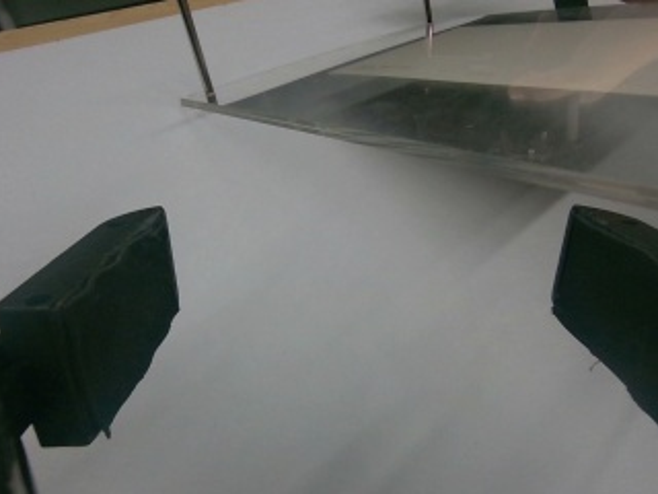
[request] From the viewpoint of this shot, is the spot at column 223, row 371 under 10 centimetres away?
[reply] Nope.
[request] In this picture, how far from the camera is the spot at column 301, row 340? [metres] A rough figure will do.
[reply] Roughly 0.17 metres.
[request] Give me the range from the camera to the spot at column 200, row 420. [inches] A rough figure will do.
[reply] Roughly 6 inches.
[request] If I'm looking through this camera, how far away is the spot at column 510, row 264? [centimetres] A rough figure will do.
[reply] Roughly 20 centimetres.
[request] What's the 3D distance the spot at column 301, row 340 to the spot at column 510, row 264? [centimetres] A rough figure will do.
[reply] Roughly 10 centimetres.
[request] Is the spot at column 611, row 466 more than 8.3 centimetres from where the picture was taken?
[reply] Yep.
